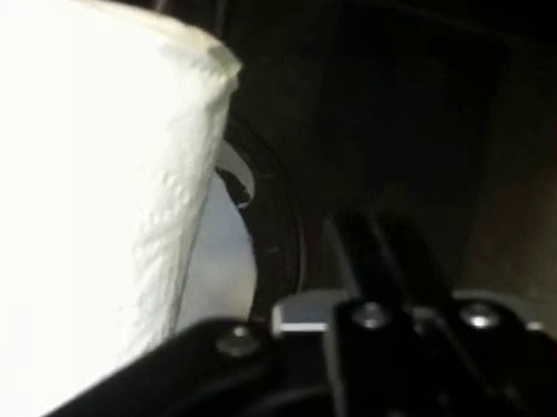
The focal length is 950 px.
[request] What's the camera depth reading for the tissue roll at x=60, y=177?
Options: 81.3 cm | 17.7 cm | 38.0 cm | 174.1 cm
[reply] 17.7 cm
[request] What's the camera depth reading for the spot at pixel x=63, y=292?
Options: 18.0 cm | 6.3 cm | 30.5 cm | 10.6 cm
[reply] 18.0 cm
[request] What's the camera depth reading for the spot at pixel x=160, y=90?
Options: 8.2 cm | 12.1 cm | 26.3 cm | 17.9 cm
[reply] 17.9 cm
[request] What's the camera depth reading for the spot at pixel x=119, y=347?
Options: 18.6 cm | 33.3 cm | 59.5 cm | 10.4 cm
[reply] 18.6 cm
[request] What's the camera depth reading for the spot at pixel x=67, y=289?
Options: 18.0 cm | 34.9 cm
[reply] 18.0 cm
